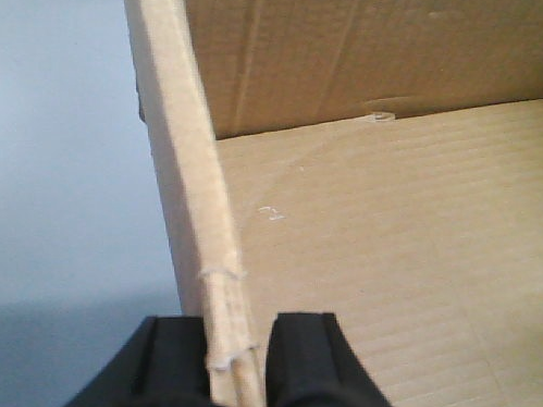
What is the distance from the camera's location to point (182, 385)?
0.088m

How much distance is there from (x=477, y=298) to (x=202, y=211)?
260 millimetres

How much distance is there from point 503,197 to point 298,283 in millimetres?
154

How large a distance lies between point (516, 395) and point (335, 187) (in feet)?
0.488

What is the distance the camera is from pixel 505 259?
0.341m

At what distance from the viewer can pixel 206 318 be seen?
9.8cm

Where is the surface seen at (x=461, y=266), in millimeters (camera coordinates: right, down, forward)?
(112, 37, 332)

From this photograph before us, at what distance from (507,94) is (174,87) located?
336 mm

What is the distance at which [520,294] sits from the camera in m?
0.331

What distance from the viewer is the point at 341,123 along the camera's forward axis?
36.6 cm

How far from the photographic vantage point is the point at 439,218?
345mm

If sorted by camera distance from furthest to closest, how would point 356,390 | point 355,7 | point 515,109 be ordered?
point 515,109
point 355,7
point 356,390

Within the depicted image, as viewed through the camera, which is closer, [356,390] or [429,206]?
[356,390]

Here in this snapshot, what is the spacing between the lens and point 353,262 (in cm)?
31.8

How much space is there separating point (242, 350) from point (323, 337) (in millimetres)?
16

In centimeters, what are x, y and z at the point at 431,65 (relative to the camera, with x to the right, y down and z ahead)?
(9.8, -8.5, 34.1)

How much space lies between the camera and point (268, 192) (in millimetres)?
330

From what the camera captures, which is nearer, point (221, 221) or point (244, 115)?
point (221, 221)

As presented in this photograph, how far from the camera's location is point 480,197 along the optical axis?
14.16 inches

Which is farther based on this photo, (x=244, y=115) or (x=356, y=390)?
(x=244, y=115)

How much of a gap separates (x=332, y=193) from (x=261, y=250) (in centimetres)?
6.2

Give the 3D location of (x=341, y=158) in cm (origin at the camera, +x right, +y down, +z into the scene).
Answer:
(4.5, -2.9, 35.2)

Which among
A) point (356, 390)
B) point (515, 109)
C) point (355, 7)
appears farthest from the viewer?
point (515, 109)
